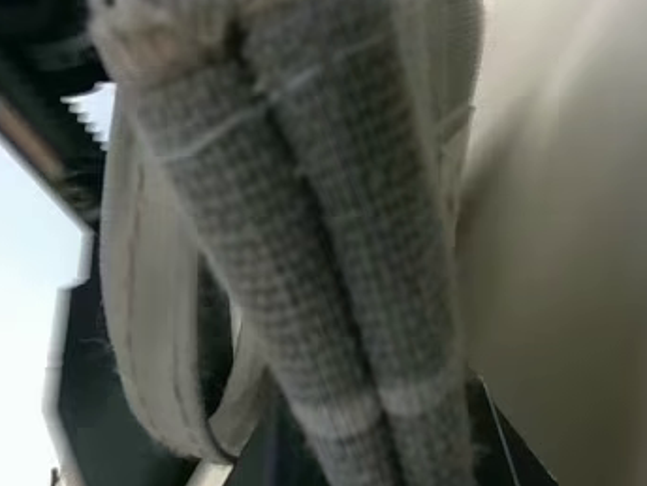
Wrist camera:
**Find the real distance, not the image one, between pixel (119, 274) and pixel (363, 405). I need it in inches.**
1.3 inches.

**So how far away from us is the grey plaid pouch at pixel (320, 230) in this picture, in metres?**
0.055 metres.

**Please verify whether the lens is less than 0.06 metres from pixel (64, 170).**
No.

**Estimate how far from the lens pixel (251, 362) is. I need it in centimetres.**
8.2 centimetres.

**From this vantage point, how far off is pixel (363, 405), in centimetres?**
5.5 centimetres.

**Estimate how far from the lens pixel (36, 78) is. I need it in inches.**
4.6 inches.

